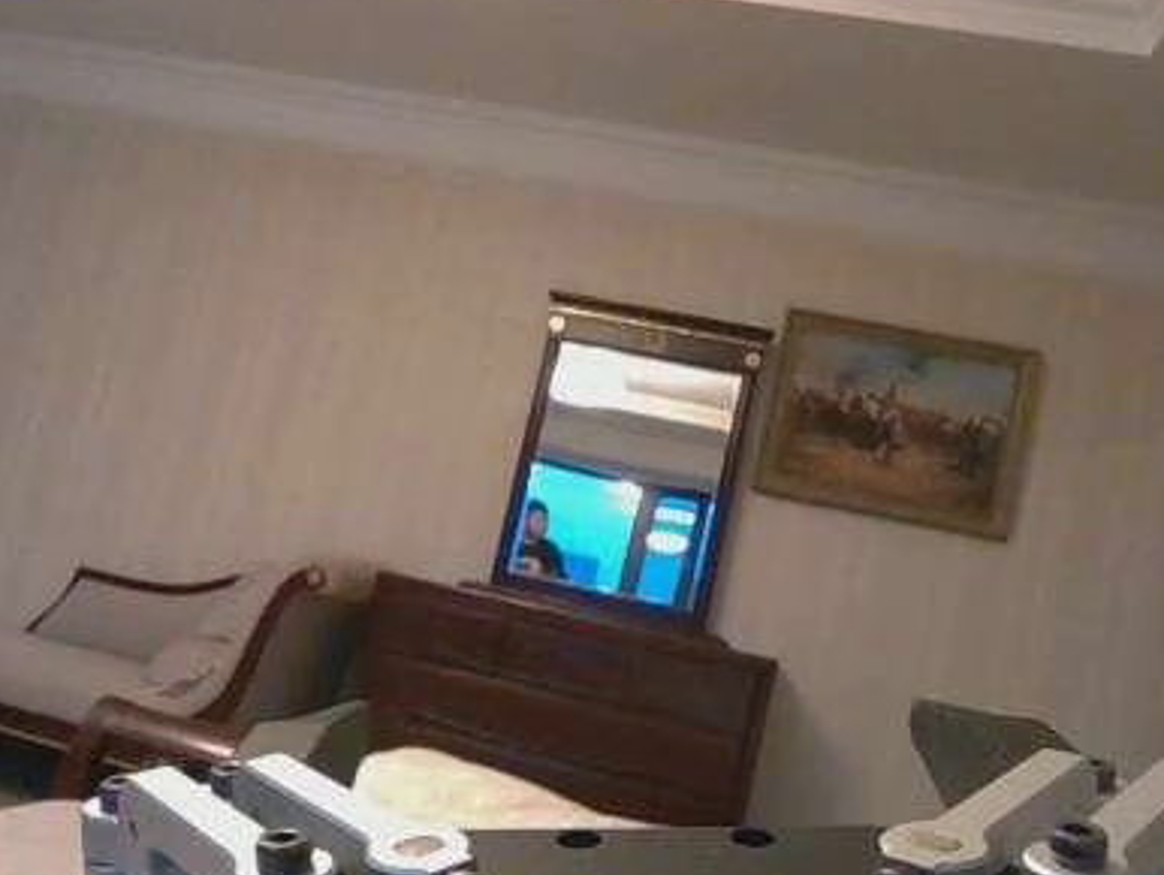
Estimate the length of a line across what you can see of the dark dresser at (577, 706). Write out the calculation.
Actual size ≈ 111.0 cm
Edges: (363, 660), (758, 745)
Apparent size = √((758 - 363)² + (745 - 660)²) = 404 px
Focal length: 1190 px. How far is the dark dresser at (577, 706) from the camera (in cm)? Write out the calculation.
Distance from the camera = focal length × actual size / apparent size = 1190 × 111.0 / 404 = 327.0 cm
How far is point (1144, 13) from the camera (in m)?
2.76
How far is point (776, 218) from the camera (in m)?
3.84
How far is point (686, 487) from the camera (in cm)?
372.6
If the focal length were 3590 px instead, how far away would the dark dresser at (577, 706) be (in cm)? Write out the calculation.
Distance from the camera = focal length × actual size / apparent size = 3590 × 111.0 / 404 = 986.4 cm
